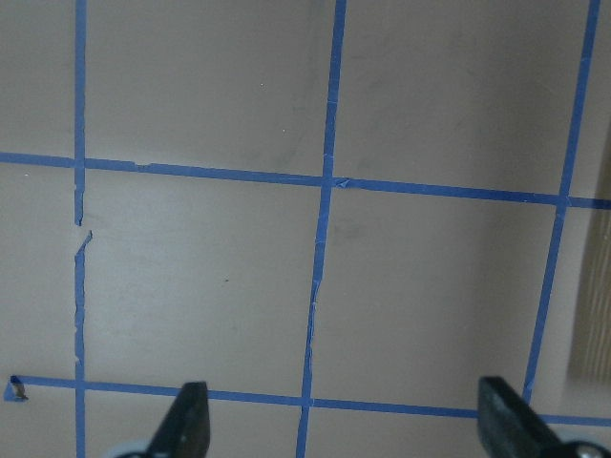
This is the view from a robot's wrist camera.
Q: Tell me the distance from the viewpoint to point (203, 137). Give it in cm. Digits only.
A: 43.4
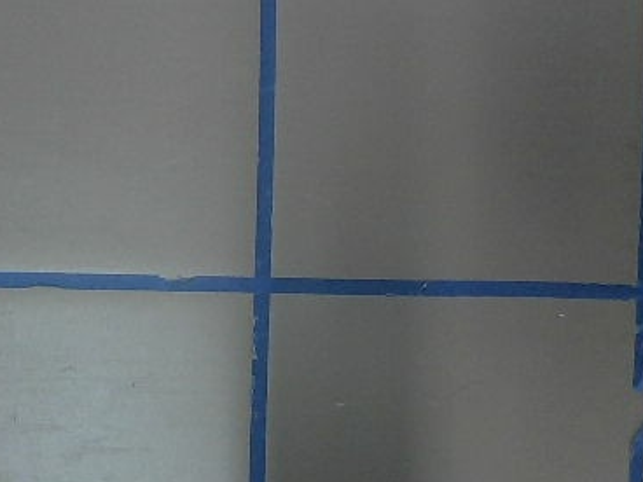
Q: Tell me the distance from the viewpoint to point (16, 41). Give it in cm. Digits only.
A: 48.5
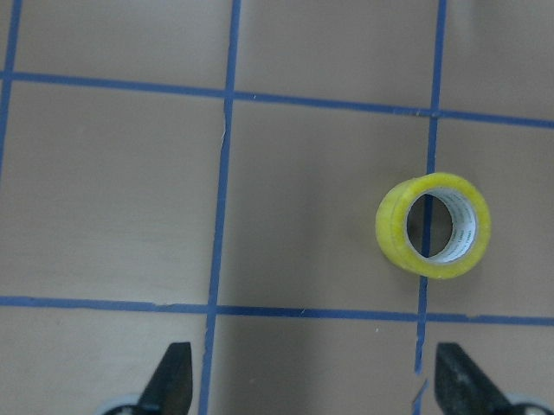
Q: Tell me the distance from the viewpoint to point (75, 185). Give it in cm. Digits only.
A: 36.0
